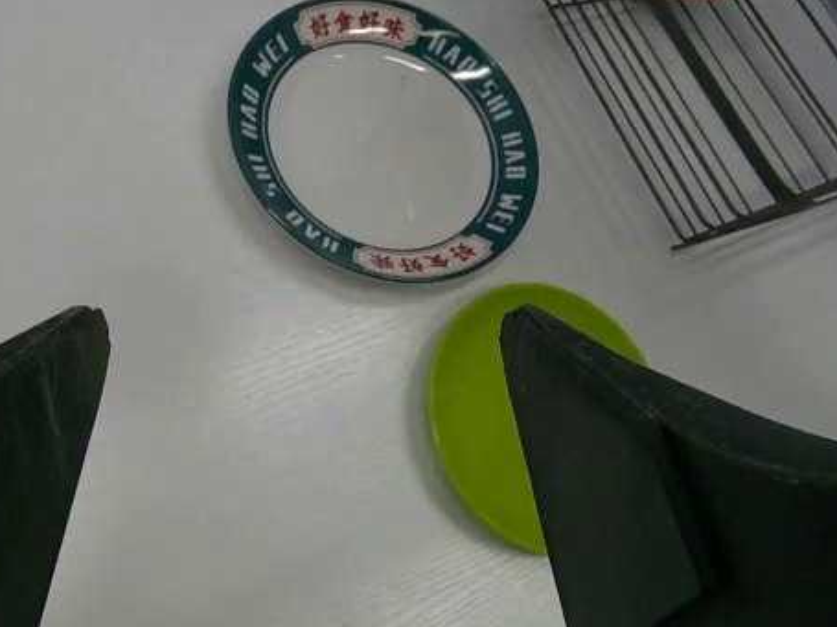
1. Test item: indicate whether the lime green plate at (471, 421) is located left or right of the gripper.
right
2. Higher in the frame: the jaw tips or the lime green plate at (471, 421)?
the jaw tips
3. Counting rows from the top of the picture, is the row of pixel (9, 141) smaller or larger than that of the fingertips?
smaller
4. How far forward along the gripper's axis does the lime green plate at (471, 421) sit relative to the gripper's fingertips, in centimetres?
9
